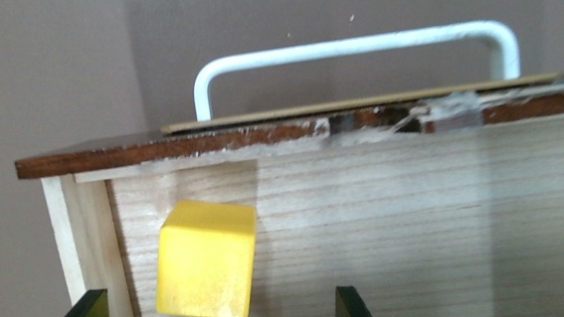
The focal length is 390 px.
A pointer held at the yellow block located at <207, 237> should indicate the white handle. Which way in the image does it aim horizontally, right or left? right
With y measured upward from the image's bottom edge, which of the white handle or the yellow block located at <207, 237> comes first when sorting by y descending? the white handle
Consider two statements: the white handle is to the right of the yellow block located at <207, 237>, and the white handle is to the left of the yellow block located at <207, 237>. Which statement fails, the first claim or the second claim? the second claim
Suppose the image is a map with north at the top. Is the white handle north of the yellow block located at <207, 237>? yes
